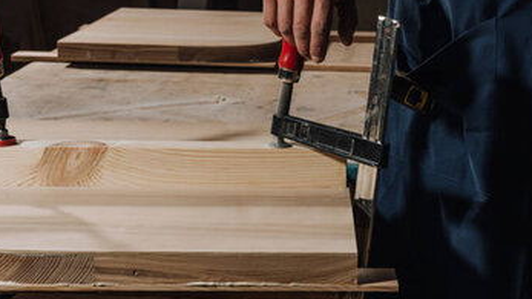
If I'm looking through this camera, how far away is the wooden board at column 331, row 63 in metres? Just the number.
2.22
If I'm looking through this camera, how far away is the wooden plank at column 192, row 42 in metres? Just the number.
2.21
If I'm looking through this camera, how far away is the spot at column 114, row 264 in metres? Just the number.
1.39
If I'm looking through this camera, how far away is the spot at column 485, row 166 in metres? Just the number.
1.54
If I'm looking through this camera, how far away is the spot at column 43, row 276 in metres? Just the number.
1.39
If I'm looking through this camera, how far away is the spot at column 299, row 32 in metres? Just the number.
1.50
